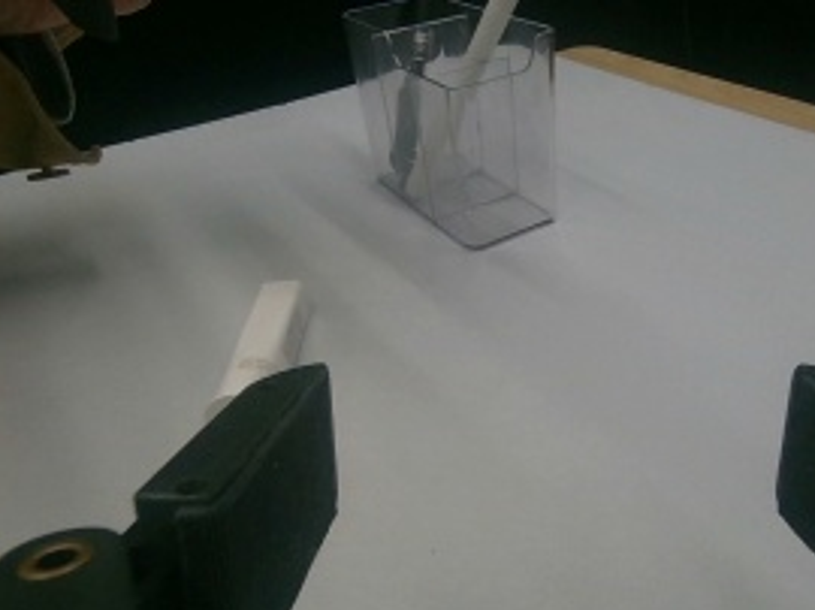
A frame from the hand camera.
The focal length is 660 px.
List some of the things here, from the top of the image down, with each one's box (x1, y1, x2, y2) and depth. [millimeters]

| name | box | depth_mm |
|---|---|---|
| white pen | [411, 0, 519, 196] | 325 |
| clear plastic pen holder | [344, 3, 555, 248] | 320 |
| black pen | [389, 27, 435, 193] | 364 |
| white marker | [205, 281, 311, 423] | 283 |

